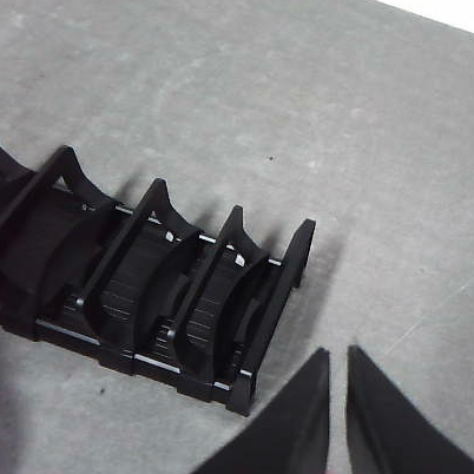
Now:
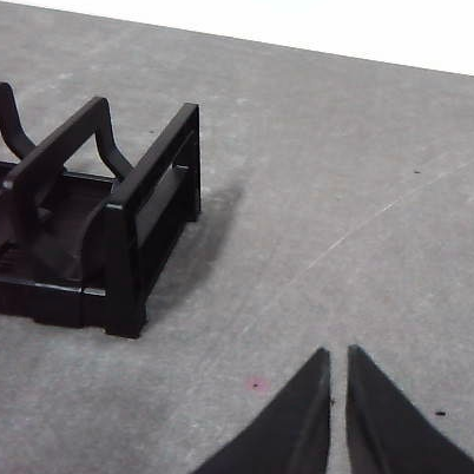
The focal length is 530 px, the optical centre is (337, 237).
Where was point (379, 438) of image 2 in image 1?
on the gripper
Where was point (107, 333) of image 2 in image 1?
[227, 408]
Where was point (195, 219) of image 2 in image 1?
[298, 286]
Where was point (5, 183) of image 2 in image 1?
[169, 333]
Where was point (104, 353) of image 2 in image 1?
[224, 429]
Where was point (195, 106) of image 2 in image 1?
[313, 224]
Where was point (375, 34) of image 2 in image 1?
out of view
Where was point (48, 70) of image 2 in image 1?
[183, 51]
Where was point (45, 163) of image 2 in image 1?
[195, 298]
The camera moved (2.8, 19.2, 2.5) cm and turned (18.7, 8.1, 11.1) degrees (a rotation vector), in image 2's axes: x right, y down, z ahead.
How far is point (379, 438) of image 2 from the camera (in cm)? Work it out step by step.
Match in image 1: it moves with the camera, so can't triangulate
Depth ≈ 8.1 cm
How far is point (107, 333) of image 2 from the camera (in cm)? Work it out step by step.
Match in image 1: (227, 408)
Lens distortion: small
Corrected for the turn = (227, 408) rotated by (-18.7, -8.1, -11.1) degrees = (179, 675)
Shift in y = 675 − 333 = 342 px
Pixels from centre = 675 − 237 = 438 px
Depth = (focal length × move down − pixels from centre × move ahead) / shift = (530 × 19.2 − 438 × 2.5) / 342 = (10176 − 1095) / 342 = 9081 / 342 = 26.6 cm
